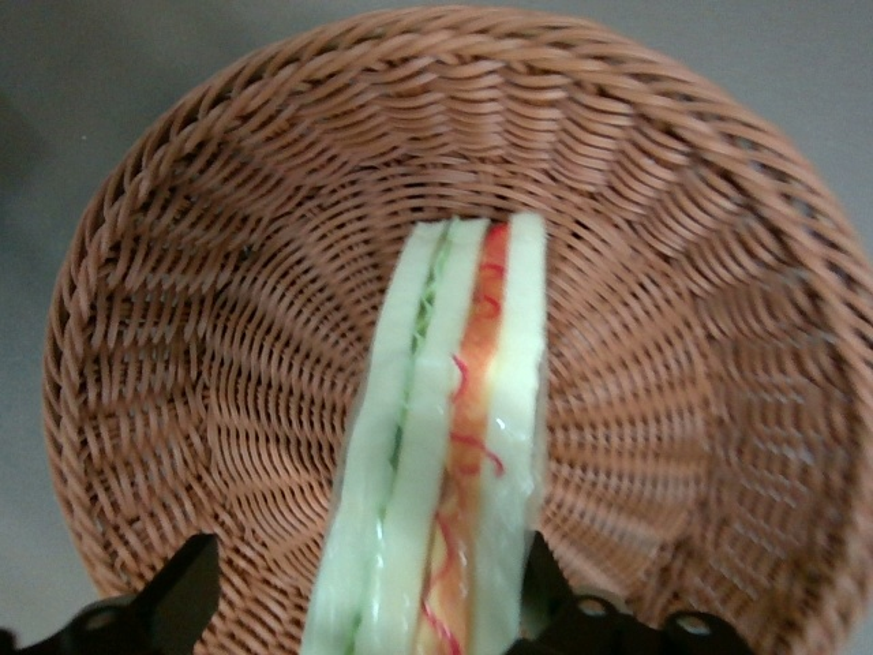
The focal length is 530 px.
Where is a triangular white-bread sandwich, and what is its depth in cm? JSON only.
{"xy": [441, 481], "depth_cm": 13.4}
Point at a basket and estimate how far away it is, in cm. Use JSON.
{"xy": [223, 283], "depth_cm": 22.0}
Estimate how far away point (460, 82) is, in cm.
16.5
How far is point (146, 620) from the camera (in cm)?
10.8
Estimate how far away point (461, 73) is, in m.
0.16
